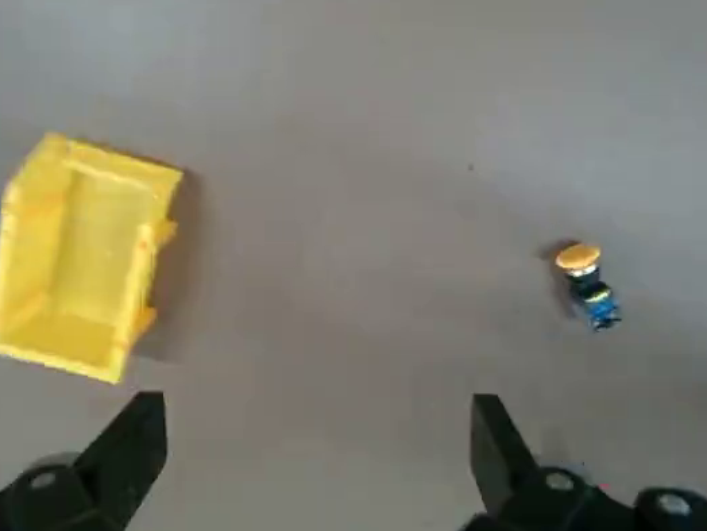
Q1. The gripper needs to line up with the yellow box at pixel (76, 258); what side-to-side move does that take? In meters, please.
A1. Left 0.248 metres.

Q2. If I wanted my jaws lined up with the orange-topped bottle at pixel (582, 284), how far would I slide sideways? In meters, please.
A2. Right 0.219 metres.

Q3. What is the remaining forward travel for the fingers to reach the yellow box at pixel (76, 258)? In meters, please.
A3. About 0.319 metres.

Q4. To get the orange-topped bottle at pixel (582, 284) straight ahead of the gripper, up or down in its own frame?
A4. Down.

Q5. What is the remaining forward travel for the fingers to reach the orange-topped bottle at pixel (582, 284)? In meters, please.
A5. About 0.328 metres.

